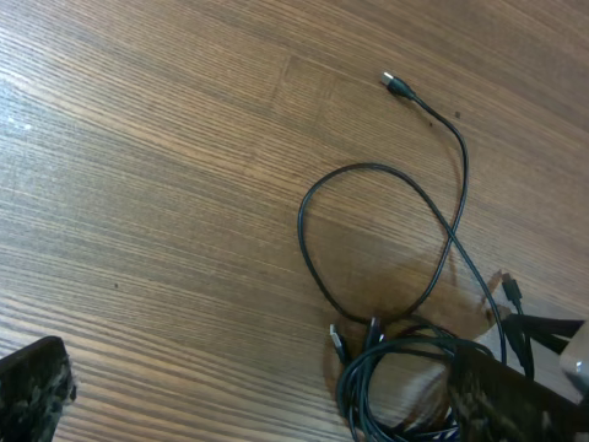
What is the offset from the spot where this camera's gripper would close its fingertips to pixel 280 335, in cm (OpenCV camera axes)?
(-0.3, 5.1, 20.1)

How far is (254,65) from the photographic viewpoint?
0.925 feet

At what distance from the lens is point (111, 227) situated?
25.8cm

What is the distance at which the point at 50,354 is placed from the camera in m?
0.08

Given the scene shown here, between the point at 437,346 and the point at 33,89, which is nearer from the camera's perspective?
the point at 33,89

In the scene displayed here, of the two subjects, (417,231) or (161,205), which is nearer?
(161,205)

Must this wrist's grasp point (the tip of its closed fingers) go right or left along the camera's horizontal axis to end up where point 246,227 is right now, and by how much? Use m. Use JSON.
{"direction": "left", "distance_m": 0.027}

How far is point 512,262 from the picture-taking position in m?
0.35

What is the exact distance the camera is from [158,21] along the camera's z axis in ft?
0.86

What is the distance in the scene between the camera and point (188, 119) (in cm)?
27.0

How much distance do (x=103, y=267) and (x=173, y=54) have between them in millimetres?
152

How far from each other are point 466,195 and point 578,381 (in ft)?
0.55

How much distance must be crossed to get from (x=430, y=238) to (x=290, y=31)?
193 millimetres

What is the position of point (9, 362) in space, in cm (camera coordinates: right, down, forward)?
(-5.5, 2.7, 7.2)

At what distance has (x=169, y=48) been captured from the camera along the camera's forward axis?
265 millimetres

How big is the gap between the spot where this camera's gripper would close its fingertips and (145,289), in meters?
0.20

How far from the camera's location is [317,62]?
0.970 ft

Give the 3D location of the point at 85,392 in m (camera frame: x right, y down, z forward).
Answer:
(-0.142, 0.116, 0.257)

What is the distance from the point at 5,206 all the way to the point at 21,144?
4.1cm

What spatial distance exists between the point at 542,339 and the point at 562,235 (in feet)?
0.36

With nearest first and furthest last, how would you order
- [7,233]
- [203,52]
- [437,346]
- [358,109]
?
[7,233] < [203,52] < [358,109] < [437,346]

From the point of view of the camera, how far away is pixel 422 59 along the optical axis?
0.32 m

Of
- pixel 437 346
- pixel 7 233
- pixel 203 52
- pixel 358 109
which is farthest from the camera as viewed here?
pixel 437 346

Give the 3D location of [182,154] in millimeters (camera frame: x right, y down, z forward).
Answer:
(-78, -46, 270)

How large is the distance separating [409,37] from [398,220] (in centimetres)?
14.3

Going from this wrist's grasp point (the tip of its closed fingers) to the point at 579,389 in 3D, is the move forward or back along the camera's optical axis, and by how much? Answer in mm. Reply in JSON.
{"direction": "forward", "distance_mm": 108}

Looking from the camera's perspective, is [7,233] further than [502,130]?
No
